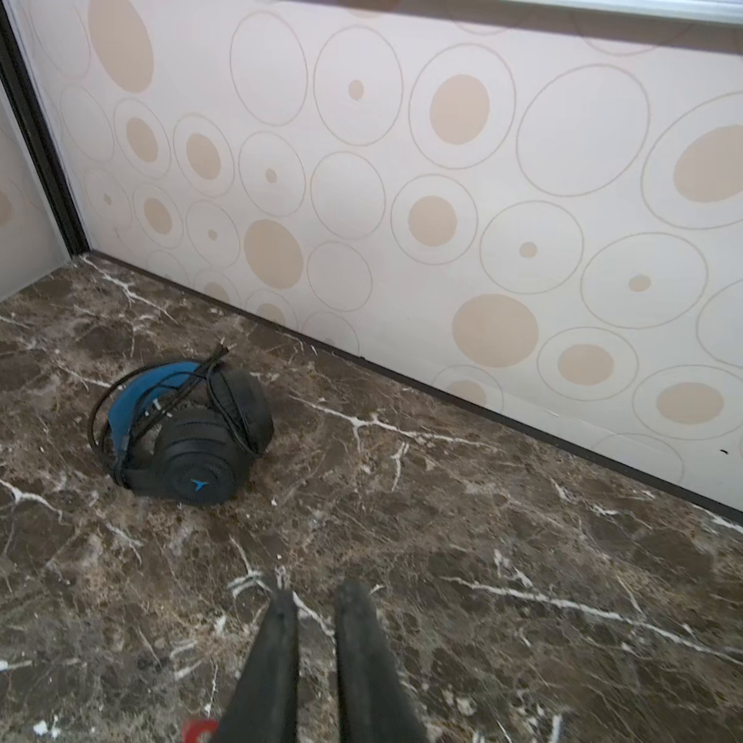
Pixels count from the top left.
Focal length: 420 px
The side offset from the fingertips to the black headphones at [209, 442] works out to 0.101m to the left.
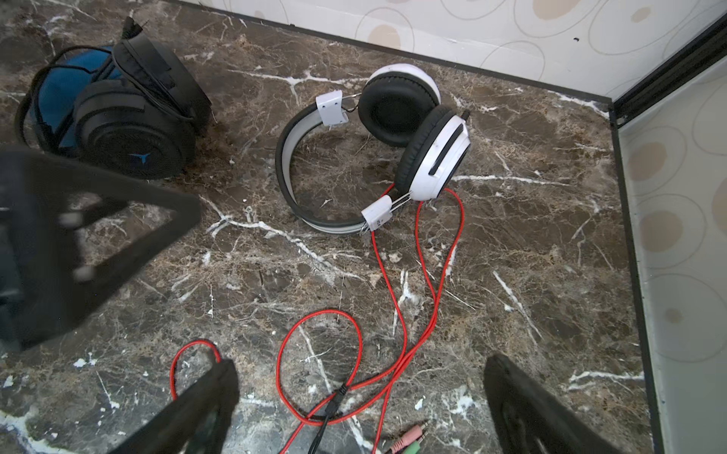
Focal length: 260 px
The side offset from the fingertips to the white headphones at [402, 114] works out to 0.052m to the right.
